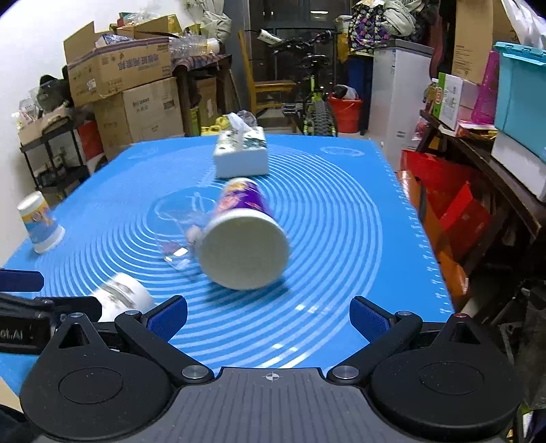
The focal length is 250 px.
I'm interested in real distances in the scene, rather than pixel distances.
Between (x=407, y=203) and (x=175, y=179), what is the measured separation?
0.401m

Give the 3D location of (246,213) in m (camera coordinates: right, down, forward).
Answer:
(-0.020, -0.020, 0.202)

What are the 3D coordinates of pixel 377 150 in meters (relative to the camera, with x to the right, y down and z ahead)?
(0.242, -0.204, 0.520)

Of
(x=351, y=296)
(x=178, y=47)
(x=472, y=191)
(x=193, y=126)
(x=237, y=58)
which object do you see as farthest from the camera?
(x=237, y=58)

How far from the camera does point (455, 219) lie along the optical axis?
64.5 centimetres

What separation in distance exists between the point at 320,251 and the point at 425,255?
131mm

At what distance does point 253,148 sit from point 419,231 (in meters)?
0.282

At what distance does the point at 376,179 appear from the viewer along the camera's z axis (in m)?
0.408

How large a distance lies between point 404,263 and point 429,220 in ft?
1.466

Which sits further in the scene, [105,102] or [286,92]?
[286,92]

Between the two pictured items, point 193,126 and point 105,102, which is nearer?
point 105,102

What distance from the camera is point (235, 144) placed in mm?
403

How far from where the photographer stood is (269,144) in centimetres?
55.2

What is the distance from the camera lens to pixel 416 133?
43.19 inches

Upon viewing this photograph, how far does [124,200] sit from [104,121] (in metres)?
0.872

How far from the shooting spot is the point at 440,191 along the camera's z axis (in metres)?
0.855

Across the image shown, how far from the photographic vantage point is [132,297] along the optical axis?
0.602 feet

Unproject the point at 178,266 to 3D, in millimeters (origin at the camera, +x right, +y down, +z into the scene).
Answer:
(-102, 30, 269)

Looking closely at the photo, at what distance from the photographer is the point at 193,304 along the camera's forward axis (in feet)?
0.759

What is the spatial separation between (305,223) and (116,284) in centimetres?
22.8

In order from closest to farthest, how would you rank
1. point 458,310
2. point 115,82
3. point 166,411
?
point 166,411, point 458,310, point 115,82

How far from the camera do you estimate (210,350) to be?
0.639 ft

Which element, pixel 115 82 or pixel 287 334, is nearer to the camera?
pixel 287 334
